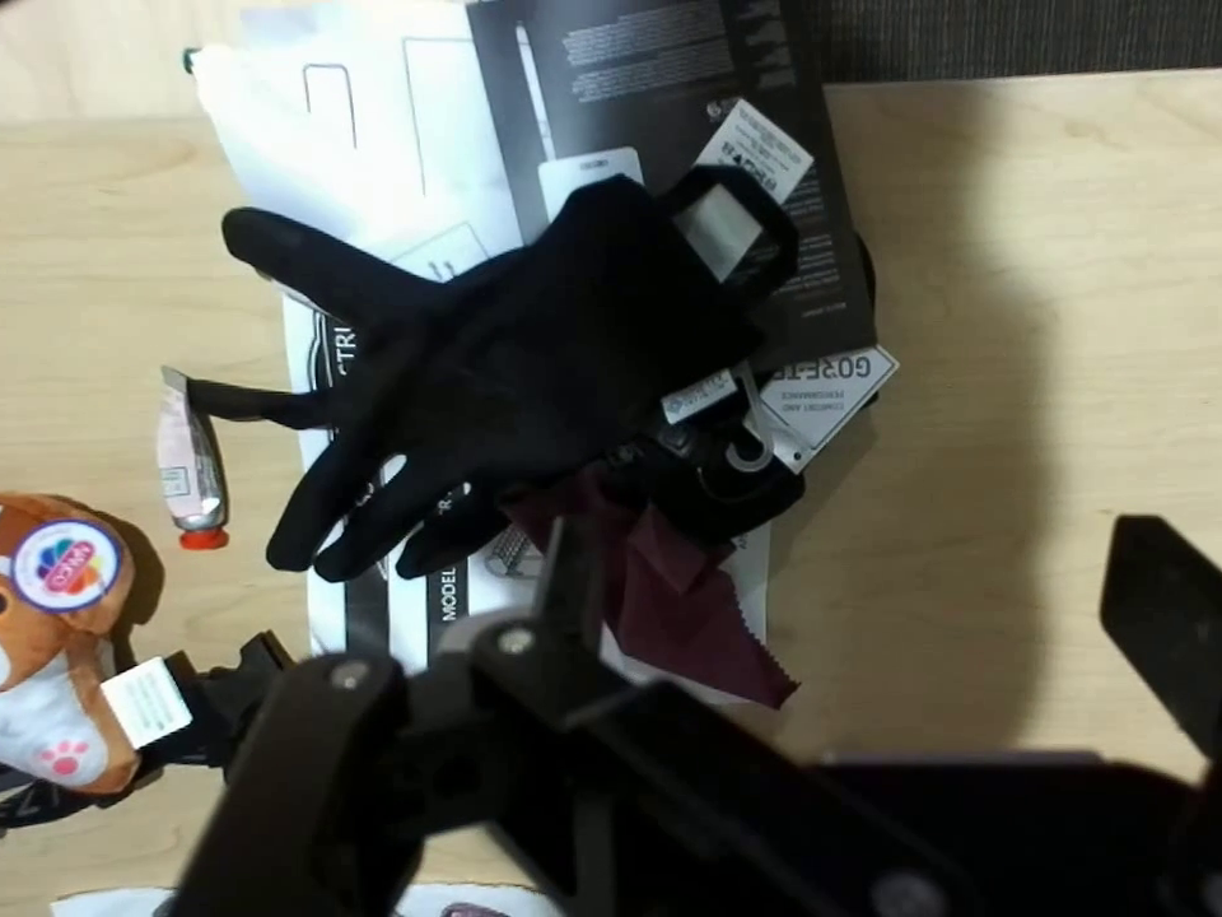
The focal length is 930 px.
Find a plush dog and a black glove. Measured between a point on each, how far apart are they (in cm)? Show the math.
Plush dog: pixel (17, 645), depth ≈ 37.5 cm
Black glove: pixel (526, 344), depth ≈ 34.6 cm
Offset across the image ≈ 23.9 cm
Depth offset = 37.5 - 34.6 = 2.9 cm
Total distance = √(offset across the image² + depth offset²) = √(23.9² + 2.9²) = 24.1 cm
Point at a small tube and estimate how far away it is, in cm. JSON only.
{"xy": [191, 459], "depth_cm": 39.8}
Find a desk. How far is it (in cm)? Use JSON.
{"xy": [1200, 319], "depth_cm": 39.2}
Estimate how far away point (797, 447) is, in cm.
36.8
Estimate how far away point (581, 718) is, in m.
0.094
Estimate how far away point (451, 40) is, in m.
0.349
